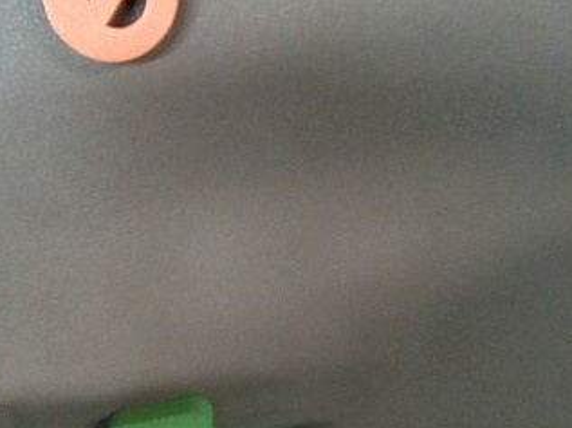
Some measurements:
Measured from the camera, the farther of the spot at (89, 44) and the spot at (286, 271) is the spot at (286, 271).
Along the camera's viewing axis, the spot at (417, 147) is 15 centimetres out.
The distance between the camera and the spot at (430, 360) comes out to 16 centimetres.
